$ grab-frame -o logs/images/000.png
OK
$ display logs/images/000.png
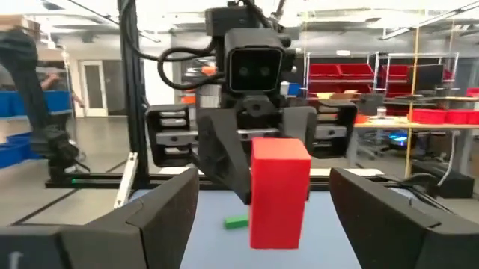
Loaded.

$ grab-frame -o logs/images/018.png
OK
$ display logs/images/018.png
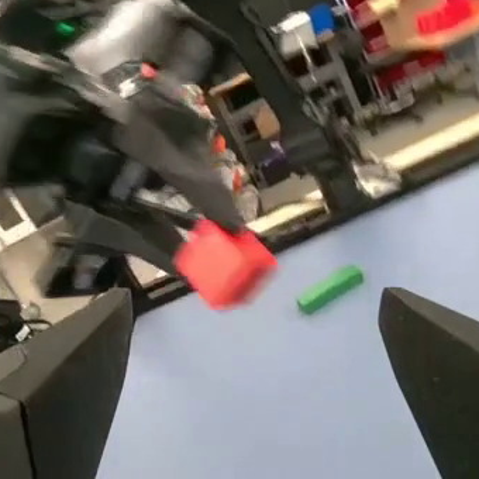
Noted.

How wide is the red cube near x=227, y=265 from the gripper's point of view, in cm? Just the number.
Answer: 4.6
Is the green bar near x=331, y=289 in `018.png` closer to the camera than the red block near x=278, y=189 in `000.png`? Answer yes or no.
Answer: No.
